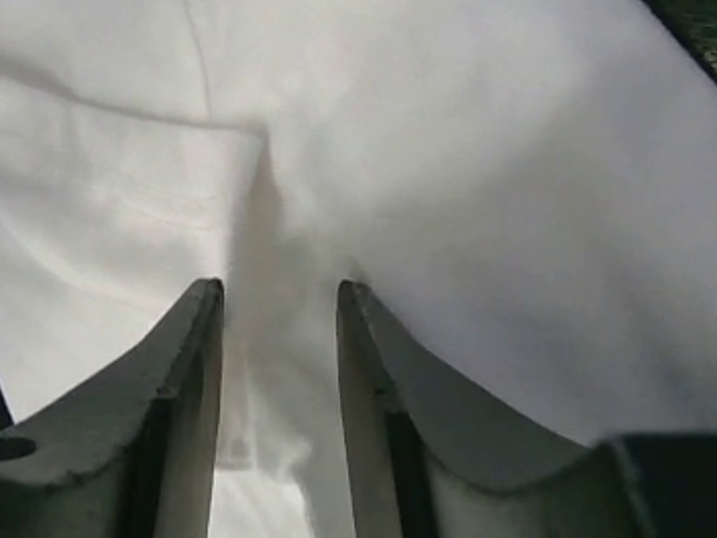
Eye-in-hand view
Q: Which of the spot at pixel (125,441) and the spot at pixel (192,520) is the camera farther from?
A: spot at pixel (192,520)
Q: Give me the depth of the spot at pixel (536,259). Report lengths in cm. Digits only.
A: 13.5
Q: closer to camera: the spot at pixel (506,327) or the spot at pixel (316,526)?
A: spot at pixel (506,327)
